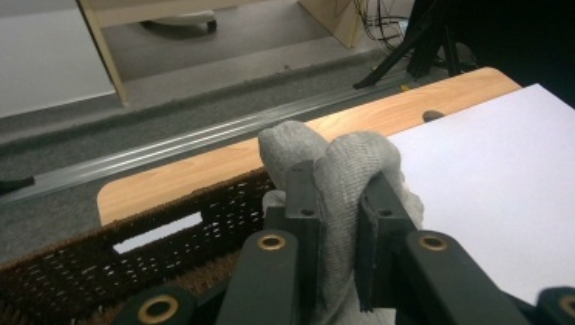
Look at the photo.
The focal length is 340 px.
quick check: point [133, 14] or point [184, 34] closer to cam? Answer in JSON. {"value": "point [133, 14]"}
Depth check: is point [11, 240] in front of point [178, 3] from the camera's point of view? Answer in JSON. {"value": true}
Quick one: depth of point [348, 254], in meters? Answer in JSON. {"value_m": 0.1}
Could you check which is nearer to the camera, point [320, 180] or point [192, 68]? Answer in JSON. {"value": "point [320, 180]"}
